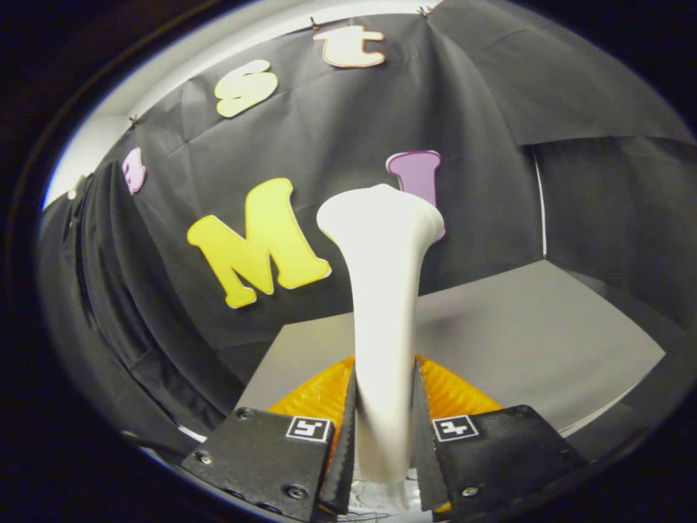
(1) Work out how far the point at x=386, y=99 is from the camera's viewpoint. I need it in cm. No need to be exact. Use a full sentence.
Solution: Along the camera's viewing axis, the point at x=386, y=99 is 43 centimeters out.
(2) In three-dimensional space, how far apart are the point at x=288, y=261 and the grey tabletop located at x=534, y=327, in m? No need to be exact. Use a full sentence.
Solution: The direct distance between the point at x=288, y=261 and the grey tabletop located at x=534, y=327 works out to 0.55 meters.
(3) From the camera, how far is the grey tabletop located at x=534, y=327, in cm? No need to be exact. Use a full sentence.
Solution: Seen from the camera, the grey tabletop located at x=534, y=327 lies at a depth of 20 centimeters.
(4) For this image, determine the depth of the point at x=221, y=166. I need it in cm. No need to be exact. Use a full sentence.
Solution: The camera sees the point at x=221, y=166 at a depth of 51 centimeters.
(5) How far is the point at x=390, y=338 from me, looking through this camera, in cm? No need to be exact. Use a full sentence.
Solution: The distance between the lens and the point at x=390, y=338 is 12 centimeters.
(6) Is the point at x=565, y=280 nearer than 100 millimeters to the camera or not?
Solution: nope
